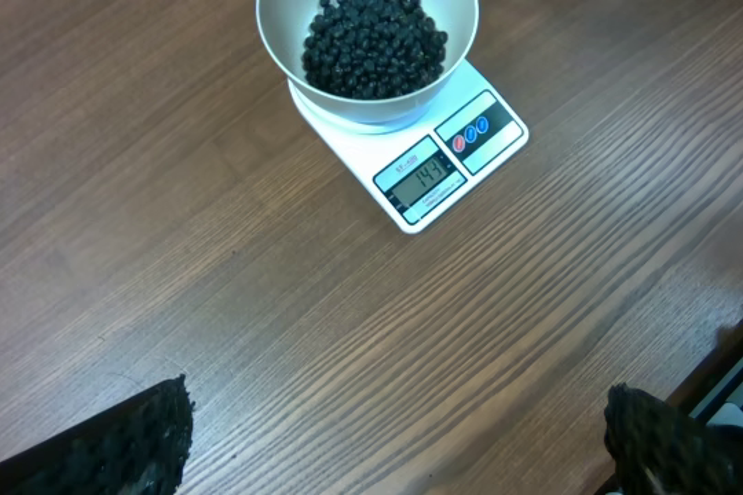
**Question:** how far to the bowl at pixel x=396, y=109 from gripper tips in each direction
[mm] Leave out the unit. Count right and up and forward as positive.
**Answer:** -9, 18, 280

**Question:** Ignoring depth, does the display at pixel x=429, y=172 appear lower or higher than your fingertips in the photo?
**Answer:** higher

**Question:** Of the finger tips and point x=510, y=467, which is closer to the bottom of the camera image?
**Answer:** point x=510, y=467

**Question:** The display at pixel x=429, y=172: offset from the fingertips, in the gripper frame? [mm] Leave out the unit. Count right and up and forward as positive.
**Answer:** 18, -42, 314

